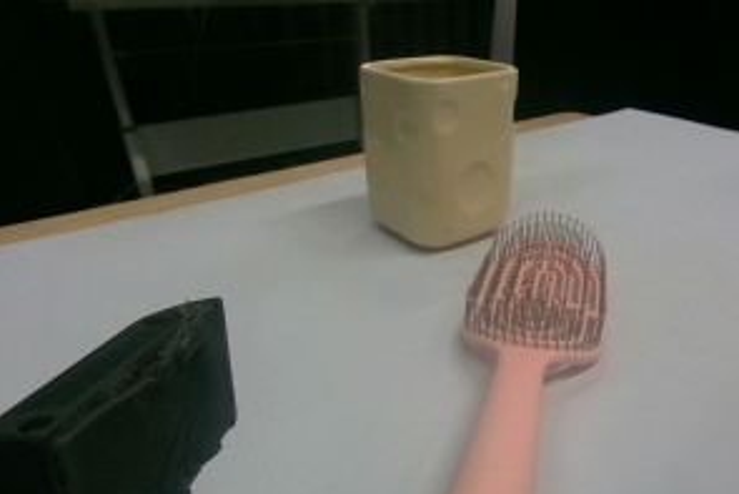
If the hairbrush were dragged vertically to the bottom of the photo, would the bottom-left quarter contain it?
no

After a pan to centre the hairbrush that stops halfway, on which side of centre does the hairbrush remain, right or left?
right

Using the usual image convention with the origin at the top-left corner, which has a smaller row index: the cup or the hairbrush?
the cup

